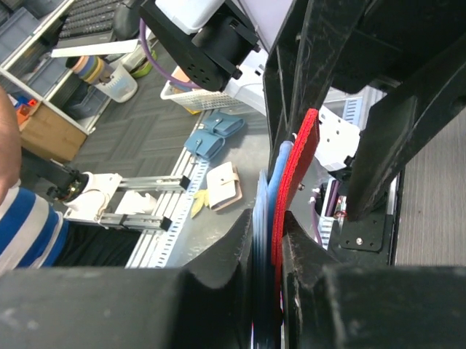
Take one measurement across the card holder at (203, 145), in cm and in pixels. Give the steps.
Physical size ≈ 7.2 cm
Edges: (198, 156), (209, 132)
Size in the image = √((209 - 198)² + (156 - 132)²) = 26 px
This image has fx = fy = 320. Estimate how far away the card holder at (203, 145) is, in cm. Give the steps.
Distance from the camera = focal length × physical size / size in the image = 320 × 7.2 / 26 = 88.6 cm
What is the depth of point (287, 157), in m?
0.119
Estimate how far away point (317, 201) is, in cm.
60.8
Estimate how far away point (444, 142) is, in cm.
55.7
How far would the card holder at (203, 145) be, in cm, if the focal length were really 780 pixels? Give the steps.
Distance from the camera = focal length × physical size / size in the image = 780 × 7.2 / 26 = 216.0 cm
